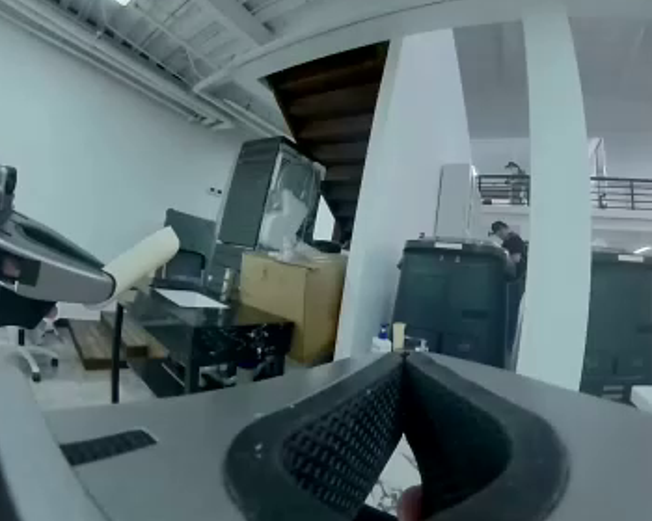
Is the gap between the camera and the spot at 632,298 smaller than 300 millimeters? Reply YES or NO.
NO.
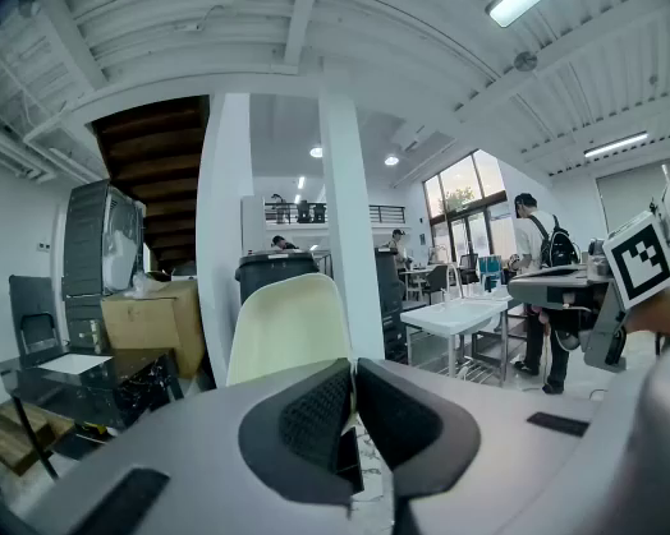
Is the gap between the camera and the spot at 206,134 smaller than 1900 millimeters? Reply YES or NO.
YES.
